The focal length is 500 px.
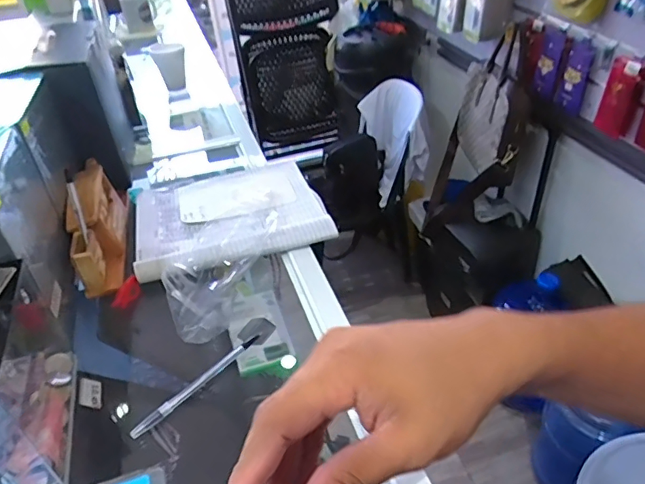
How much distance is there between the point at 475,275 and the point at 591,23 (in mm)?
729

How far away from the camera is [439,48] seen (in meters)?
1.761

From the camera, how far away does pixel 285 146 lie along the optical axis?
93.49 inches

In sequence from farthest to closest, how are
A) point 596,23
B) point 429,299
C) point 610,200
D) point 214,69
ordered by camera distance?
point 429,299 → point 214,69 → point 610,200 → point 596,23

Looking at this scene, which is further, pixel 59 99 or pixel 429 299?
pixel 429 299

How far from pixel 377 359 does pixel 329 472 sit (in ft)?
0.179

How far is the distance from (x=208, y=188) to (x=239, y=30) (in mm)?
1419

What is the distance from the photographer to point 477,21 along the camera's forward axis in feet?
4.250

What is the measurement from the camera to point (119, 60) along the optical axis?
0.994 meters

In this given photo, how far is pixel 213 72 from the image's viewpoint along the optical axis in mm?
1534

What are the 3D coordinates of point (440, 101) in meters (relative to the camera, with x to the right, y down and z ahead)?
(0.448, -0.532, 1.901)

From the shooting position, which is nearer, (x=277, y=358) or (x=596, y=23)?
(x=277, y=358)

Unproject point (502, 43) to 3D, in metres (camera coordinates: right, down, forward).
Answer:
(0.465, -0.514, 1.298)

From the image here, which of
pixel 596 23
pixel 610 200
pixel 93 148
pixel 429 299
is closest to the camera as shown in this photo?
pixel 93 148

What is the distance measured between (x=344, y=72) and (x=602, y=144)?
0.902m

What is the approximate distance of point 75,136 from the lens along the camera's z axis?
0.703 meters

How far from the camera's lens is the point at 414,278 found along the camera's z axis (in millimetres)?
2109

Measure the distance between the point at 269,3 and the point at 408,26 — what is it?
55.7cm

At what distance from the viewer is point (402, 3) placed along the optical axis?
171.9 cm

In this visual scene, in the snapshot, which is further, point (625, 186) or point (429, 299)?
point (429, 299)

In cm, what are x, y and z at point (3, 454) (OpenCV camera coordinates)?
(-26.0, 17.4, 40.9)

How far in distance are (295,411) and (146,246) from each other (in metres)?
0.471

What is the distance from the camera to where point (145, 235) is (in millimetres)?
662
